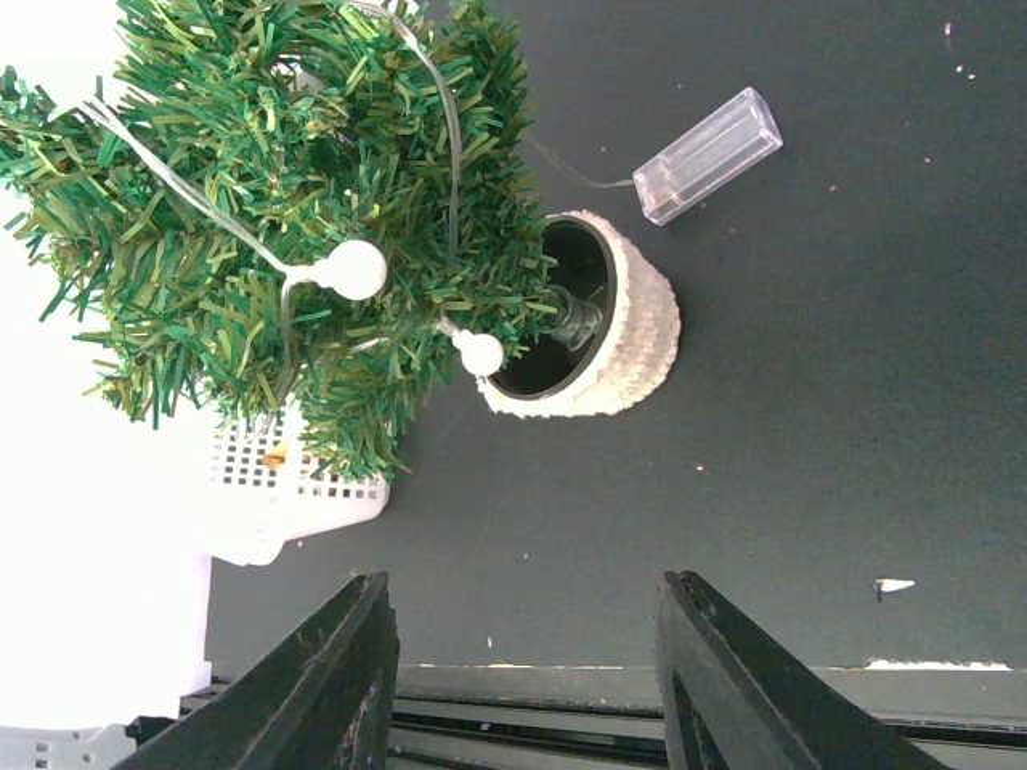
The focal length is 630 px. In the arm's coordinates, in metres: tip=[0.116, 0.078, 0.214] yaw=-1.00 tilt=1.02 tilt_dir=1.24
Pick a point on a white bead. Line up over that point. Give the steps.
White bead: at (355, 271)
Spot straight below the gripper: (919, 582)
Offset right in the image ≈ -0.065 m
Offset up in the image ≈ 0.080 m
Image right, in the arm's axes = (cos(yaw), sin(yaw)) = (cos(-1.00), sin(-1.00)) = (0.540, -0.841)
Image up, in the arm's axes = (-sin(yaw), cos(yaw)) = (0.841, 0.540)
Move = offset right * image right + offset up * image up = -0.065 * (0.540, -0.841) + 0.080 * (0.841, 0.540) = (0.032, 0.098) m
New position = tip + move = (0.116, 0.078) + (0.032, 0.098) = (0.148, 0.176) m
Length of the move = sqrt(0.032^2 + 0.098^2) = 0.103 m
Lined up before the move (within 0.02 m)? 0.103 >= 0.02, so no
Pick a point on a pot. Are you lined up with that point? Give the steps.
Pot: at (621, 364)
Spot straight below the gripper: (919, 582)
Offset right in the image ≈ -0.097 m
Offset up in the image ≈ 0.098 m
Image right, in the arm's axes = (cos(yaw), sin(yaw)) = (cos(-1.00), sin(-1.00)) = (0.540, -0.841)
Image up, in the arm's axes = (-sin(yaw), cos(yaw)) = (0.841, 0.540)
Move = offset right * image right + offset up * image up = -0.097 * (0.540, -0.841) + 0.098 * (0.841, 0.540) = (0.030, 0.134) m
New position = tip + move = (0.116, 0.078) + (0.030, 0.134) = (0.146, 0.212) m
Length of the move = sqrt(0.030^2 + 0.134^2) = 0.137 m
Lined up (within 0.02 m)? 0.137 >= 0.02, so no
